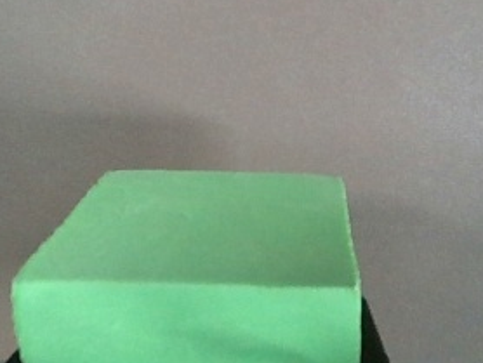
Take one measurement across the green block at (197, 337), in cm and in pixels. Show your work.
True size ≈ 6.0 cm
Edges: (18, 337), (358, 337)
Apparent size = 358 − 18 = 340 px
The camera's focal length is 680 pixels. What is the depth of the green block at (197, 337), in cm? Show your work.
Depth = focal length × true size / apparent size = 680 × 6.0 / 340 = 12.0 cm
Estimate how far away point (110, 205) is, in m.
0.150
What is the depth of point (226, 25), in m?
0.236
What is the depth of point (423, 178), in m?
0.243
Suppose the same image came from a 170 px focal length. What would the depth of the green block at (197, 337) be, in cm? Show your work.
Depth = focal length × true size / apparent size = 170 × 6.0 / 340 = 3.0 cm
